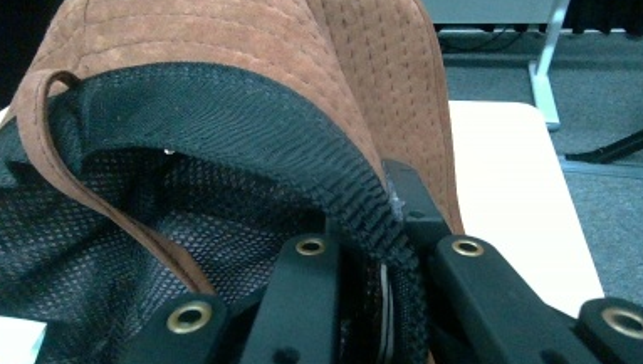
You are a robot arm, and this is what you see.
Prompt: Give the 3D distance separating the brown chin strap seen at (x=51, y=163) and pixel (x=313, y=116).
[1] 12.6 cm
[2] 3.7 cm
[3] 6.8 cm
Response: [3] 6.8 cm

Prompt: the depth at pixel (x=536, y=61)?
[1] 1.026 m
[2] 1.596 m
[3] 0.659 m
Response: [2] 1.596 m

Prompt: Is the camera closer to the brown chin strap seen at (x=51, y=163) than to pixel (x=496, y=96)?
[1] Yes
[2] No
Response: [1] Yes

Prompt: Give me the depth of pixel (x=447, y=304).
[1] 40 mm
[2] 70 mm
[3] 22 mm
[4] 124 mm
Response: [2] 70 mm

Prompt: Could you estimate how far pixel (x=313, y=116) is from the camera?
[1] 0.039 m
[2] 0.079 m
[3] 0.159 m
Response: [2] 0.079 m

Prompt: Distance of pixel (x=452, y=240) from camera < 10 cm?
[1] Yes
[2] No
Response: [1] Yes

